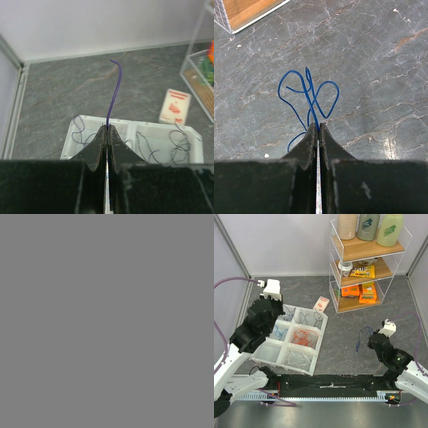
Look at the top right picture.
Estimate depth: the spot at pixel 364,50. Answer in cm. Depth: 25.2 cm.
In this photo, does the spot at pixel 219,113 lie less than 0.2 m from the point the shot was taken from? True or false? False.
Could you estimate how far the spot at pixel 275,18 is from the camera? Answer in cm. 30.2 cm, roughly.
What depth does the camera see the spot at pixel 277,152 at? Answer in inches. It's 10.4 in away.
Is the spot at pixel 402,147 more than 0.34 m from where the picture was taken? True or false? False.
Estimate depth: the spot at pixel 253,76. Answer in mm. 296 mm or so.
